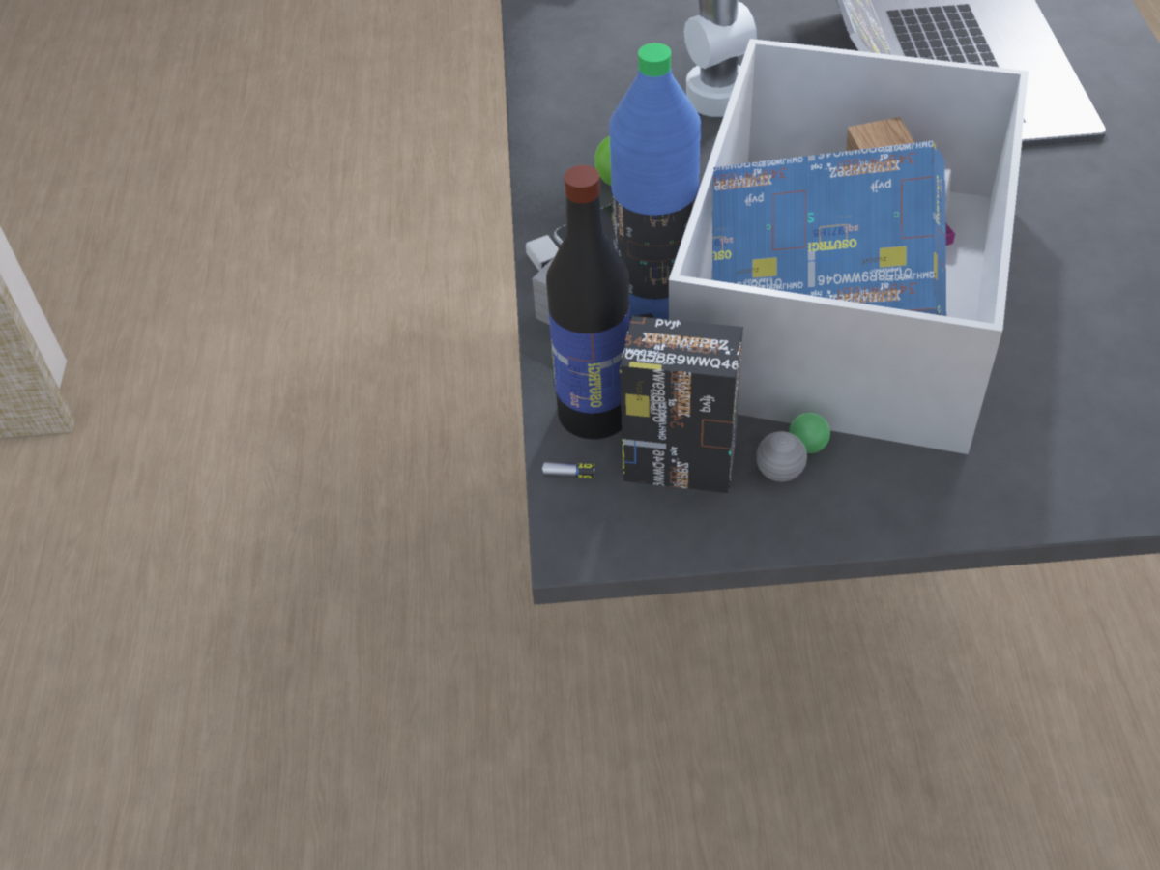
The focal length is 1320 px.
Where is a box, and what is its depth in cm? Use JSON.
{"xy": [837, 226], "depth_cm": 126.4}
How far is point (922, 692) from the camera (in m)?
2.030
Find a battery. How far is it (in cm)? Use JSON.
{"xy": [568, 470], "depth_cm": 128.5}
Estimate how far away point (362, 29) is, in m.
3.289
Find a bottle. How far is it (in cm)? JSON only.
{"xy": [652, 178], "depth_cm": 127.3}
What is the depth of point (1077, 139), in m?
1.590
